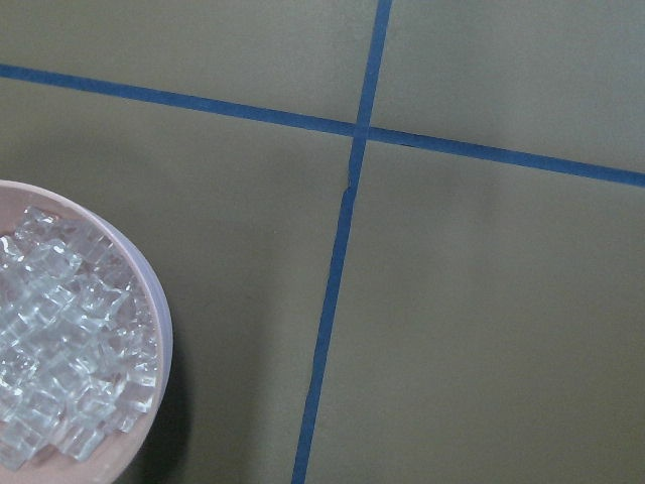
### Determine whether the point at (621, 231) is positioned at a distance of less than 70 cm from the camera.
Yep

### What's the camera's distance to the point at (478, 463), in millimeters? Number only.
352

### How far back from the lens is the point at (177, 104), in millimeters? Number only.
356

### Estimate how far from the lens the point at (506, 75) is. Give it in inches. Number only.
13.7

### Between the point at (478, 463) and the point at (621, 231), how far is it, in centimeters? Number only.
20.5

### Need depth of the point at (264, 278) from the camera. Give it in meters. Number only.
0.355

